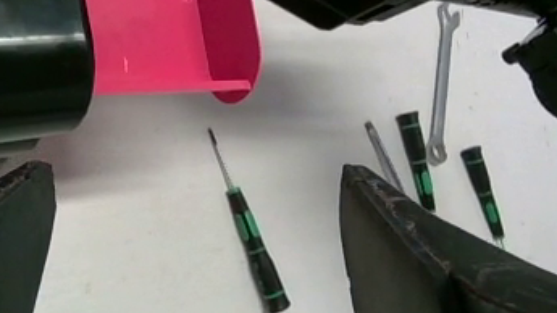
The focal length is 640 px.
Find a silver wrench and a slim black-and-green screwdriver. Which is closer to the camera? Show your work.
Silver wrench: pixel (449, 18), depth: about 69.0 cm
Slim black-and-green screwdriver: pixel (263, 268), depth: about 47.4 cm
Compare the depths: 47.4 < 69.0
Closer to the camera: slim black-and-green screwdriver
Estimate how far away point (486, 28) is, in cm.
73.0
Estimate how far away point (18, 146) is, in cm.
29.4
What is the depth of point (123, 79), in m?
0.299
